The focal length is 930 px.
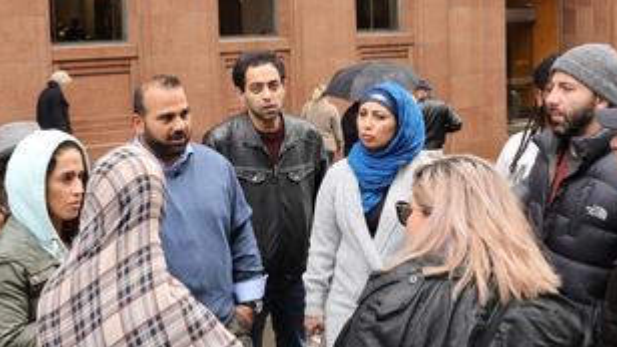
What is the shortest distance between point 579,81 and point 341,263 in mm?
1264

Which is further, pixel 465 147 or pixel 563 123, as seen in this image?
pixel 465 147

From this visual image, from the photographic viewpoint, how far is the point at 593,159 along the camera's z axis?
3539mm

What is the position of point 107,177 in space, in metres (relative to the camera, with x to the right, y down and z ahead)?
(-0.53, 0.01, 2.41)

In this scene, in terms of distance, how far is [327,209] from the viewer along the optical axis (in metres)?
4.04

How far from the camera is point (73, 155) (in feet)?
10.4

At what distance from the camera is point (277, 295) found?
480 cm

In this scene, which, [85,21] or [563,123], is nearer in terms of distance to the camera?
[563,123]

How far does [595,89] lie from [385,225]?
1.04 meters

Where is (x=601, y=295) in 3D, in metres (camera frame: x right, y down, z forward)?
(1.04, 0.43, 3.40)

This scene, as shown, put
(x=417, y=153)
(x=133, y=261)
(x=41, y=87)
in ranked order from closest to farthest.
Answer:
(x=133, y=261) → (x=417, y=153) → (x=41, y=87)

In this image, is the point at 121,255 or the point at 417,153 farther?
the point at 417,153

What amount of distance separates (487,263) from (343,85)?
3875 mm

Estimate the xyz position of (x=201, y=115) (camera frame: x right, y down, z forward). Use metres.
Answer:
(-1.66, -0.90, 14.31)

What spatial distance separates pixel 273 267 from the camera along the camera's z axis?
15.4 ft

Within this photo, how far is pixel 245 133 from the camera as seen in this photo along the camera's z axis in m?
4.70

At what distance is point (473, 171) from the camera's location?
2.56 m

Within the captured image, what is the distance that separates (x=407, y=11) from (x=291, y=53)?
9.65ft

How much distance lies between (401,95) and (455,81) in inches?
546

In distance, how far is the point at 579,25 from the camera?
21331mm

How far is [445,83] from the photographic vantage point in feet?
57.3

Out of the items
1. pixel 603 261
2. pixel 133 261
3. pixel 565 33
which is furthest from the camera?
pixel 565 33

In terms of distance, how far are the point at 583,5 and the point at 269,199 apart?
18166 millimetres
